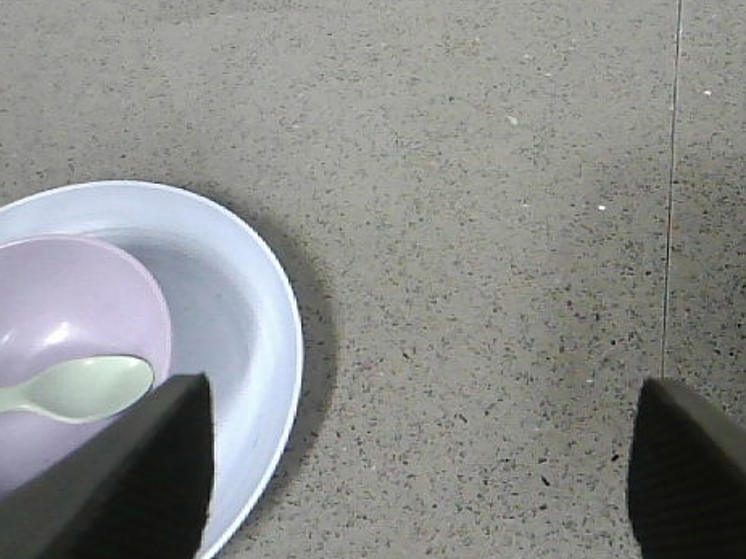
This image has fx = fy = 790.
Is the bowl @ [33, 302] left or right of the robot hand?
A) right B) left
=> B)
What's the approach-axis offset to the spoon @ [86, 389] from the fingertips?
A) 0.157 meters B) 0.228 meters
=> B)
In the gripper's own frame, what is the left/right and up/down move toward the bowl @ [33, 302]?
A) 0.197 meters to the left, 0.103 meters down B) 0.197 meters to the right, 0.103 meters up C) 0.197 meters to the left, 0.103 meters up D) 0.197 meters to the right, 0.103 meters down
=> A)
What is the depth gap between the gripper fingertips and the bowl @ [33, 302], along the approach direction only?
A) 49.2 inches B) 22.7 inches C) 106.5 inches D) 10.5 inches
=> D)
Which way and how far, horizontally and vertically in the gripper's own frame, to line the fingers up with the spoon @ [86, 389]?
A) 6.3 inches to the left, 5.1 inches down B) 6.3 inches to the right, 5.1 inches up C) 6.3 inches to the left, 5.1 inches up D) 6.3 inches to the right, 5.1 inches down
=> A)
